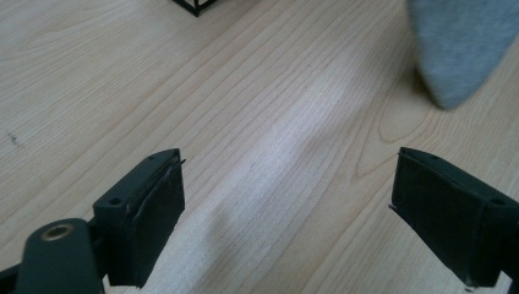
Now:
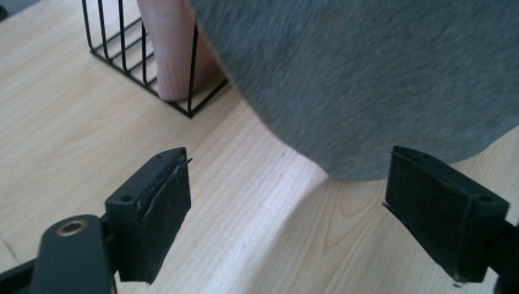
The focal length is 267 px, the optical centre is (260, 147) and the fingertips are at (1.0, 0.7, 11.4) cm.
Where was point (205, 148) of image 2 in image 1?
[212, 51]
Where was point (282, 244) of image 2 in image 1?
[301, 165]
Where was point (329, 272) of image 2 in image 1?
[359, 204]
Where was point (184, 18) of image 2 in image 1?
out of view
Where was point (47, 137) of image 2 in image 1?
[19, 25]
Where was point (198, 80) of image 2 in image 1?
out of view
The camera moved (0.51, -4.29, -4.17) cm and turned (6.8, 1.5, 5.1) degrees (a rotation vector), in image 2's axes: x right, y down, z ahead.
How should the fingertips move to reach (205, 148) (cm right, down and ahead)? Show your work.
In image 1: (212, 51)
Lens distortion: small
With the camera's turn undone = (212, 51) rotated by (-6.8, -1.5, -5.1) degrees = (200, 90)
Disparity in y = 90 - 148 = -58 px
Pixels from centre = 90 - 147 = -57 px
Depth = (focal length * move down - pixels from centre * move ahead) / disparity = (267 * (-4.29) - (-57) * (-4.17)) / (-58) = (-1145.43 - 237.69) / (-58) = -1383.12 / (-58) = 23.8 cm
Right of the camera = (x - centre x) * depth / focal length = (205 - 260) * 23.8 / 267 = -4.9 cm
Down from the camera = (y - centre y) * depth / focal length = (148 - 147) * 23.8 / 267 = 0.1 cm
From the fingertips = (right, down, depth) - fingertips = (-4.9, 0.1, 23.8) - (1.0, 0.7, 11.4) = (-5.9, -0.6, 12.4) cm
Between the fingers? no
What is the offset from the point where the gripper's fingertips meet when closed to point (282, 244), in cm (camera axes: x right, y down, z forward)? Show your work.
In image 1: (301, 165)
Lens distortion: small
With the camera's turn undone = (301, 165) rotated by (-6.8, -1.5, -5.1) degrees = (297, 194)
Disparity in y = 194 - 244 = -50 px
Pixels from centre = 194 - 147 = 47 px
Depth = (focal length * move down - pixels from centre * move ahead) / disparity = (267 * (-4.29) - 47 * (-4.17)) / (-50) = (-1145.43 - (-195.99)) / (-50) = -949.44 / (-50) = 19.0 cm
Right of the camera = (x - centre x) * depth / focal length = (282 - 260) * 19.0 / 267 = 1.6 cm
Down from the camera = (y - centre y) * depth / focal length = (244 - 147) * 19.0 / 267 = 6.9 cm
From the fingertips = (right, down, depth) - fingertips = (1.6, 6.9, 19.0) - (1.0, 0.7, 11.4) = (0.6, 6.2, 7.6) cm
Between the fingers? no
